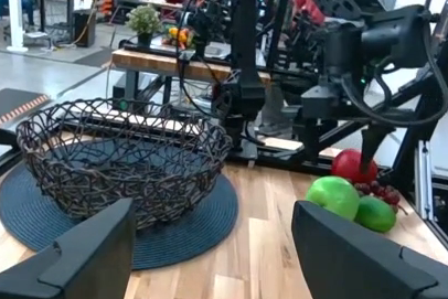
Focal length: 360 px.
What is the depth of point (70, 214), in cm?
47.7
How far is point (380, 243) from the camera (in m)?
0.08
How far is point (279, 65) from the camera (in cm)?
187.5
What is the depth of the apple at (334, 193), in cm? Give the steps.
Physical size ≈ 7.2 cm
Opposite edges: (312, 183), (357, 204)
Size in the image = √((357 - 312)² + (204 - 183)²) = 50 px
Distance from the camera = focal length × physical size / size in the image = 360 × 7.2 / 50 = 51.8 cm
